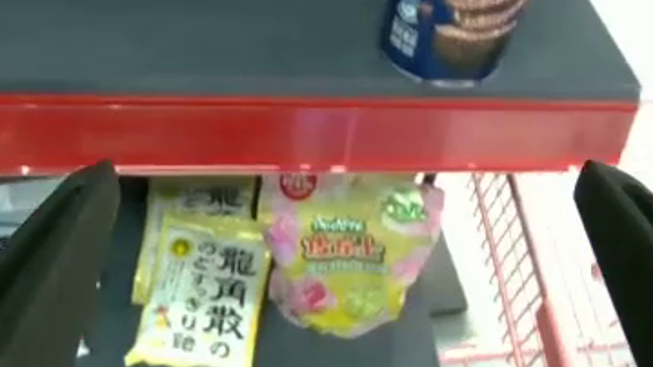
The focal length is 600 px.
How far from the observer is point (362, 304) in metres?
0.67

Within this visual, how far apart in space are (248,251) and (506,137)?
0.44 meters

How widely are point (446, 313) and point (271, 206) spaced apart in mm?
879

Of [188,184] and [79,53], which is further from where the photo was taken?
[188,184]

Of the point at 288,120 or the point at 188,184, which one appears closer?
the point at 288,120

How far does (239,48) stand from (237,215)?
1.431ft

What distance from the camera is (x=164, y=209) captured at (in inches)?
28.20

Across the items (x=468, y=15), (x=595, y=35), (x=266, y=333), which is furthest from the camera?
(x=266, y=333)

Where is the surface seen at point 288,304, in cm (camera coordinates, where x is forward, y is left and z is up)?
(67.7, 4.5, -13.9)

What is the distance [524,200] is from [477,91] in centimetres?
28.4

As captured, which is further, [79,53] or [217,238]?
[217,238]

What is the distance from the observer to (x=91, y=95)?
276 mm

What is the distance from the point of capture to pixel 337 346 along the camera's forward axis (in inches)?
27.49

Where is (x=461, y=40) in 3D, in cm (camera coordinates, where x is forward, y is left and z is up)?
(28.5, -6.2, 6.7)

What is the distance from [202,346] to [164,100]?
1.400ft

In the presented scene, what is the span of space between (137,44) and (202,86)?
46 millimetres

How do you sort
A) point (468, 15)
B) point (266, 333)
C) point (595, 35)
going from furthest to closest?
1. point (266, 333)
2. point (595, 35)
3. point (468, 15)

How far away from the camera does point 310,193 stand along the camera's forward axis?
0.58 meters

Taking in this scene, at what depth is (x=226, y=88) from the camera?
0.946 ft

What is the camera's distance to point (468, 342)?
1.30 meters

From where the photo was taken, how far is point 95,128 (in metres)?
0.28

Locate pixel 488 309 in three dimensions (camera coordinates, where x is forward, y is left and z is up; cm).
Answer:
(136.1, -36.4, -28.8)

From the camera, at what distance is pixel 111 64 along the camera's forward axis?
0.945 feet
